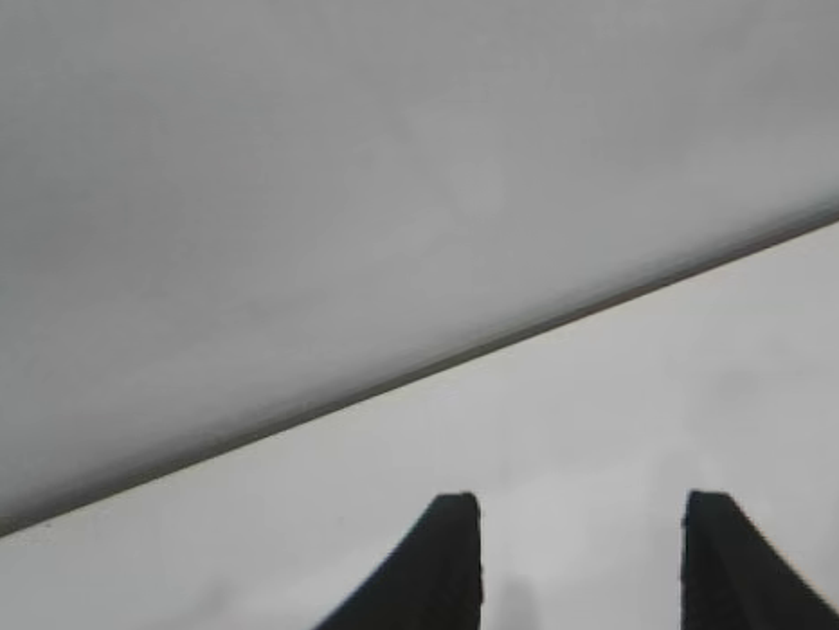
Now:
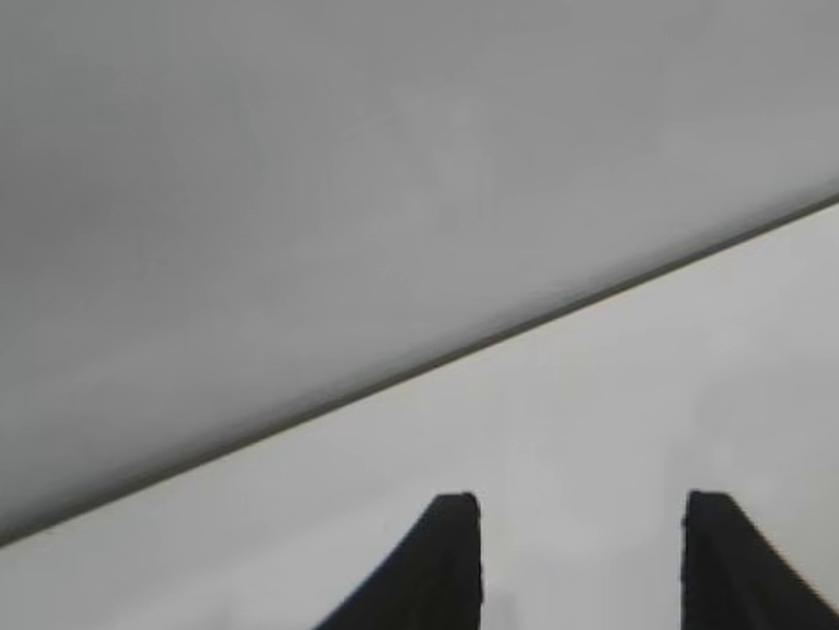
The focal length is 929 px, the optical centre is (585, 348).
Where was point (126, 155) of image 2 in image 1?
[138, 100]
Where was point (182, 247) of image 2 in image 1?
[200, 212]
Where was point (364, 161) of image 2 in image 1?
[405, 120]
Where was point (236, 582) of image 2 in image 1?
[249, 587]
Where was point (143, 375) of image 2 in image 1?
[153, 355]
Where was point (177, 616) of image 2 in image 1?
[183, 623]
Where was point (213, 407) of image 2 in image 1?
[229, 394]
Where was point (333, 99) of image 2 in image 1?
[375, 45]
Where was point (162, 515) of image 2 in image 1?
[171, 511]
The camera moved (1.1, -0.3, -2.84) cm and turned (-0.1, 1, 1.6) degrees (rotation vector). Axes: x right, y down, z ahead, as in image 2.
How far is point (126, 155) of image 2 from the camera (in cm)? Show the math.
In image 1: (138, 100)
Lens distortion: small
With the camera's turn undone = (138, 100) rotated by (0.1, -1, -1.6) degrees = (111, 109)
Shift in y = 109 − 155 = -46 px
Pixels from centre = 109 − 348 = -239 px
Depth = (focal length × move down − pixels from centre × move ahead) ÷ shift = (929 × (-0.3) − (-239) × (-2.84)) ÷ (-46) = (-278.7 − 678.76) ÷ (-46) = -957.46 ÷ (-46) = 20.8 cm
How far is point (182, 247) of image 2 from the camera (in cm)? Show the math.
In image 1: (200, 212)
Lens distortion: small
With the camera's turn undone = (200, 212) rotated by (0.1, -1, -1.6) degrees = (177, 220)
Shift in y = 220 − 247 = -27 px
Pixels from centre = 220 − 348 = -128 px
Depth = (focal length × move down − pixels from centre × move ahead) ÷ shift = (929 × (-0.3) − (-128) × (-2.84)) ÷ (-27) = (-278.7 − 363.52) ÷ (-27) = -642.22 ÷ (-27) = 23.8 cm
